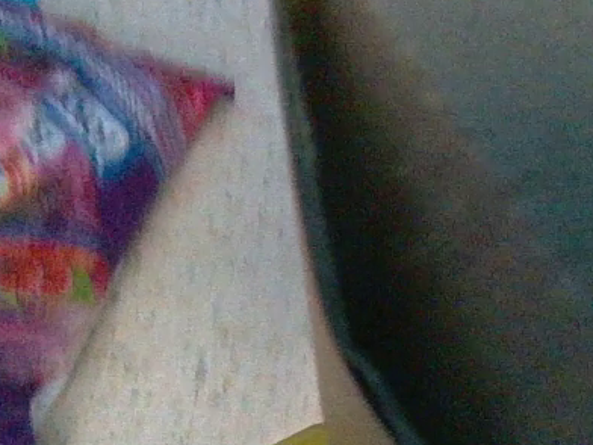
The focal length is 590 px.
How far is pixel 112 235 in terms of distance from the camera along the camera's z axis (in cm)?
19.3

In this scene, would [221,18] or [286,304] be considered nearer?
[286,304]

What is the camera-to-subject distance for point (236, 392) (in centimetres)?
19.3

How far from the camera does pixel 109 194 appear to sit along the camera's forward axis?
0.623 ft

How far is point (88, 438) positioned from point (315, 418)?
0.239ft

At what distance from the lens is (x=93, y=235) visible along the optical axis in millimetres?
188

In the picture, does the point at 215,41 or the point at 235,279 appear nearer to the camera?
the point at 235,279

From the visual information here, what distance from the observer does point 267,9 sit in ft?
0.775

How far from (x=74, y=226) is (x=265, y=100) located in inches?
3.24

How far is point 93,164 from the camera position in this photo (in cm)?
18.7

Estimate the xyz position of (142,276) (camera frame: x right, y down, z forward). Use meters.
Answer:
(-0.052, 0.019, 0.207)

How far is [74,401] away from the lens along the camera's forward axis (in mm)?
196

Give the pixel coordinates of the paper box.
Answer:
(552,189)

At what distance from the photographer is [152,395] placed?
0.195m

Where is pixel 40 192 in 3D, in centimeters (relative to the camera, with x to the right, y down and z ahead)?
(-7.5, -0.8, 18.1)

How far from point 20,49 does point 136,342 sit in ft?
0.335

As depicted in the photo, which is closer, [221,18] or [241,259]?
[241,259]

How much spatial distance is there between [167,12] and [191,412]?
0.496 feet
